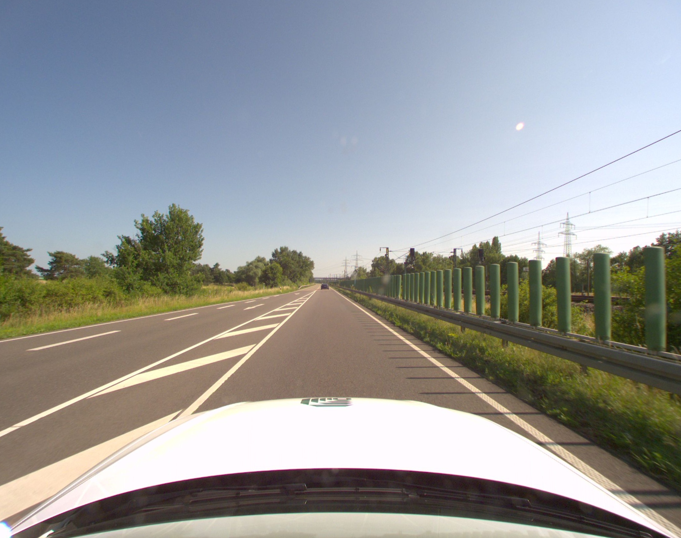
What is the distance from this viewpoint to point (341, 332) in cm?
943

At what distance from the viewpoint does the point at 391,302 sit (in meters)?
16.1

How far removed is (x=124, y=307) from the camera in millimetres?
16412

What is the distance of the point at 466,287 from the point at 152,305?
60.1 feet

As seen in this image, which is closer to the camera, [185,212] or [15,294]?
[15,294]

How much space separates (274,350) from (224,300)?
20390 mm

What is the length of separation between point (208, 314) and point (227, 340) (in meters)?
8.27

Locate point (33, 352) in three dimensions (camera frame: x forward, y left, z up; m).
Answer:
(6.72, 7.14, -1.93)

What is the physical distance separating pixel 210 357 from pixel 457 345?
536 cm

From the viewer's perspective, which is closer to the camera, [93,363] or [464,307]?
[93,363]

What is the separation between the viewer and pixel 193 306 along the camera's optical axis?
20.1 meters

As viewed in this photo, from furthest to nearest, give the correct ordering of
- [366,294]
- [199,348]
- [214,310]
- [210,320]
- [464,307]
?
[366,294]
[214,310]
[210,320]
[464,307]
[199,348]

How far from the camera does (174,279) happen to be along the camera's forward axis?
23.7m

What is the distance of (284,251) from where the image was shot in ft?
257

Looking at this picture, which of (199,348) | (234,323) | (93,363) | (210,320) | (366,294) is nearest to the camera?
(93,363)

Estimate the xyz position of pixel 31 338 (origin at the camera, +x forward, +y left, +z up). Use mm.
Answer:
(8663, 9278, -2046)

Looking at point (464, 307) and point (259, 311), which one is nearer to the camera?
point (464, 307)

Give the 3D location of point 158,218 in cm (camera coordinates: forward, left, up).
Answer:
(2301, 1390, 377)

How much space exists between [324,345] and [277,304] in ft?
48.9

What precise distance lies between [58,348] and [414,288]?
11.7 m

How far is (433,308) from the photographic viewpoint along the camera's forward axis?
32.3 ft

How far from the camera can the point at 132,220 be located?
22852 millimetres

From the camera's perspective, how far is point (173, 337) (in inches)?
336
